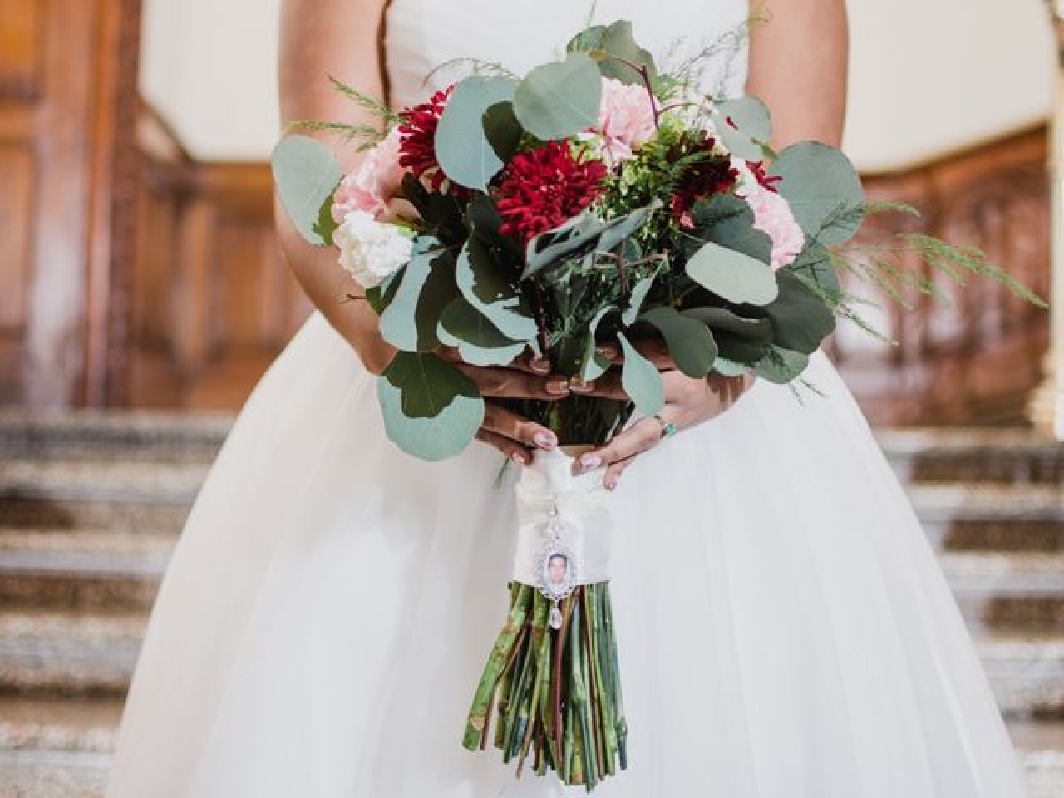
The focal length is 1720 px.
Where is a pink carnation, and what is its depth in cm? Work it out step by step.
Location: (770, 216)
Endpoints: (737, 158), (793, 260)
Apparent span = √((793 − 737)² + (260 − 158)²) = 116 px
Real span ≈ 7.3 cm
Depth = focal length × real span / apparent span = 1720 × 7.3 / 116 = 108.2 cm
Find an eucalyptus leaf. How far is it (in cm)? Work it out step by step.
Location: (471, 130)
Endpoints: (461, 183), (481, 75)
Apparent span = √((481 − 461)² + (183 − 75)²) = 110 px
Real span ≈ 6.8 cm
Depth = focal length × real span / apparent span = 1720 × 6.8 / 110 = 106.3 cm
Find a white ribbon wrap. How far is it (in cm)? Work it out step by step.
Location: (571, 516)
Endpoints: (551, 451), (574, 584)
Apparent span = √((574 − 551)² + (584 − 451)²) = 135 px
Real span ≈ 9.0 cm
Depth = focal length × real span / apparent span = 1720 × 9.0 / 135 = 114.7 cm
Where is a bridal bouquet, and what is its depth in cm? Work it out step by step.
Location: (572, 281)
Endpoints: (532, 767), (619, 22)
Apparent span = √((619 − 532)² + (767 − 22)²) = 750 px
Real span ≈ 47.4 cm
Depth = focal length × real span / apparent span = 1720 × 47.4 / 750 = 108.7 cm
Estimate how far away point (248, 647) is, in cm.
124.3
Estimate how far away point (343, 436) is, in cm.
135.3
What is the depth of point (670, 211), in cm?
108.4
